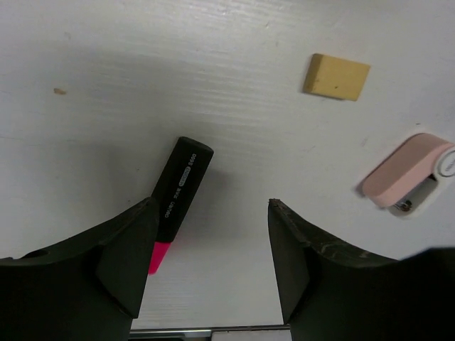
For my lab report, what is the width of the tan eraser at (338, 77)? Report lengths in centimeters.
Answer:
2.3 centimeters
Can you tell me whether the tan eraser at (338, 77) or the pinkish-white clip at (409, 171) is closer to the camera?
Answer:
the tan eraser
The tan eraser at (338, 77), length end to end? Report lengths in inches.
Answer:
1.4 inches
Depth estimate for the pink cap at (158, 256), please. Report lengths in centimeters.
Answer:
19.9 centimeters
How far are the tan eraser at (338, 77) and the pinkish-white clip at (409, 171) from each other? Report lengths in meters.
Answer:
0.087 meters
